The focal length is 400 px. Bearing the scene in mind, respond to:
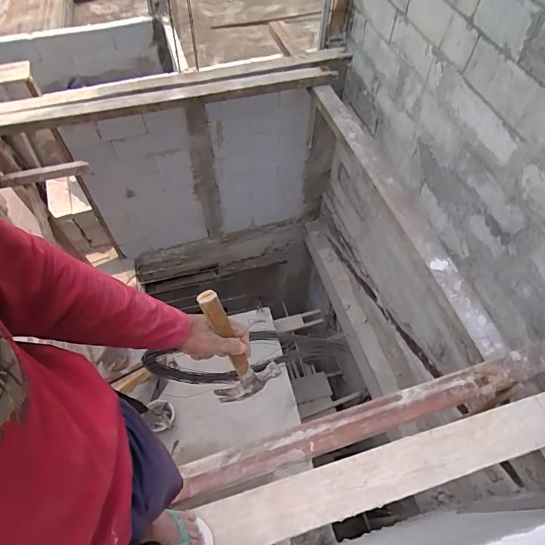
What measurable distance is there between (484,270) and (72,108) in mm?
2349

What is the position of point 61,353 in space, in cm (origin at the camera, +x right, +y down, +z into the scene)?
(-23.3, 8.9, 43.3)

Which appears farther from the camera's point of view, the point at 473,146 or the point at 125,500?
the point at 473,146

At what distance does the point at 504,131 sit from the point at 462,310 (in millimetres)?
813

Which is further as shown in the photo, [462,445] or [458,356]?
[458,356]

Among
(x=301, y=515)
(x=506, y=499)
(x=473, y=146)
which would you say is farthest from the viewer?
(x=506, y=499)

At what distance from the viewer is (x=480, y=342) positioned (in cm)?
160.1

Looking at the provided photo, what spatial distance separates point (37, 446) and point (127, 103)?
2.332m

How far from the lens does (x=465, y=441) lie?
132.0 cm

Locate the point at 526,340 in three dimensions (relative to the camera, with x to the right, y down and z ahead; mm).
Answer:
(1232, 331, 1979)

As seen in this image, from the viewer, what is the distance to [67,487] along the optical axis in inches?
11.10

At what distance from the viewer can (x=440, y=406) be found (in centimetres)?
140.6

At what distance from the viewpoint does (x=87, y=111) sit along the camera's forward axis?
2.194m

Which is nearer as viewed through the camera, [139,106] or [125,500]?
[125,500]

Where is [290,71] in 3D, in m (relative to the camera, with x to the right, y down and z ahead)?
(0.109, -1.278, 2.520)

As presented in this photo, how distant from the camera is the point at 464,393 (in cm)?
144.2

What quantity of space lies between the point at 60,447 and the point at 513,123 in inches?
77.55

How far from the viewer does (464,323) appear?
5.401 feet

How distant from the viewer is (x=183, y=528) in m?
1.152

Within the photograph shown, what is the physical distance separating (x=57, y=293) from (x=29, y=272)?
0.036 metres

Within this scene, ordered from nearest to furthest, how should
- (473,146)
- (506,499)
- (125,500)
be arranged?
(125,500), (473,146), (506,499)

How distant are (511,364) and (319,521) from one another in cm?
90.4

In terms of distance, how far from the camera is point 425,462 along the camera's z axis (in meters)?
1.283
